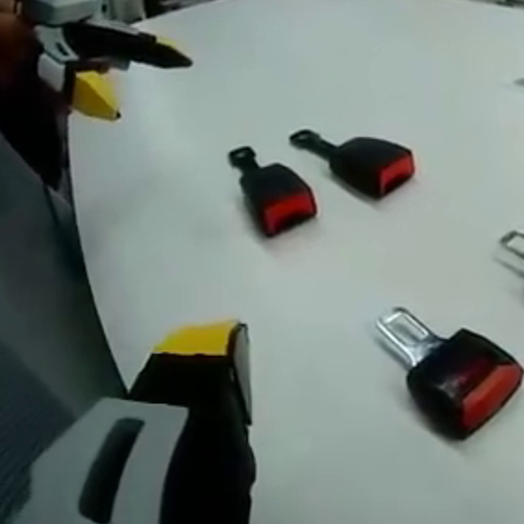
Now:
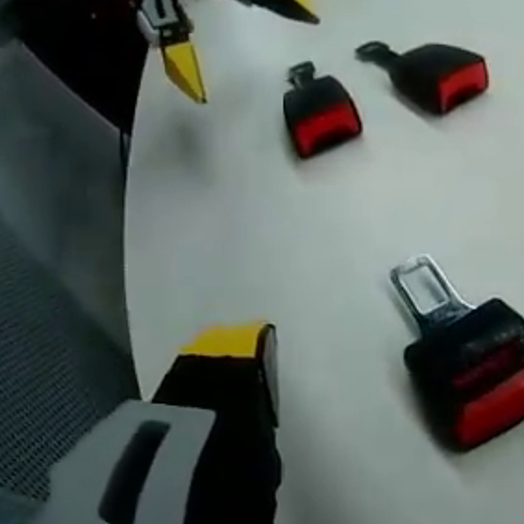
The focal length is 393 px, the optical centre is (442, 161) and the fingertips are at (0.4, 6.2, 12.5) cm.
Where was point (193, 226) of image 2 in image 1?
[179, 297]
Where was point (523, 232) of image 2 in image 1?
[464, 284]
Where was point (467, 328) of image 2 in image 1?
[449, 350]
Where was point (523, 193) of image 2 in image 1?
[457, 256]
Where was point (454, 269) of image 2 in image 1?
[422, 313]
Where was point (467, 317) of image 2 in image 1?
[445, 344]
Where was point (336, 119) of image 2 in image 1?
[294, 203]
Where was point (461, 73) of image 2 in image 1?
[396, 163]
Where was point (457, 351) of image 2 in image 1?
[447, 365]
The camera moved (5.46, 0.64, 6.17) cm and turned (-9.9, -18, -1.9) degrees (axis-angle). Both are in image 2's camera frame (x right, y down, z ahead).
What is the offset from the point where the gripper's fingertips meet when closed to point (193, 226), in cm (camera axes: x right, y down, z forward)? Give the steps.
Match in image 1: (179, 297)
Lens distortion: too large to triangulate
Estimated depth ≈ 22.7 cm
Right of the camera ≈ -17.1 cm
Down from the camera ≈ 4.5 cm
From the fingertips = (right, down, depth) - fingertips = (-17.1, 4.5, 22.7) - (0.4, 6.2, 12.5) = (-17.5, -1.7, 10.2) cm
Between the fingers? no
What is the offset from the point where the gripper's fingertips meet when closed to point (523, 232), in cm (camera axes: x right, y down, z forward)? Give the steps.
Match in image 1: (464, 284)
Lens distortion: small
Corrected for the turn = (464, 284) rotated by (9.9, 18, 1.9) degrees = (588, 221)
Disparity in x = 588 - 523 = 65 px
Pixels from centre = 588 - 442 = 146 px
Depth = (focal length × move right - pixels from centre × move ahead) / disparity = (393 × 5.46 - 146 × 6.17) / 65 = (2145.78 - 900.82) / 65 = 1244.96 / 65 = 19.2 cm
Right of the camera = (x - centre x) × depth / focal length = (523 - 442) × 19.2 / 393 = 4.0 cm
Down from the camera = (y - centre y) × depth / focal length = (232 - 161) × 19.2 / 393 = 3.5 cm
From the fingertips = (right, down, depth) - fingertips = (4.0, 3.5, 19.2) - (0.4, 6.2, 12.5) = (3.6, -2.7, 6.7) cm
Between the fingers? no
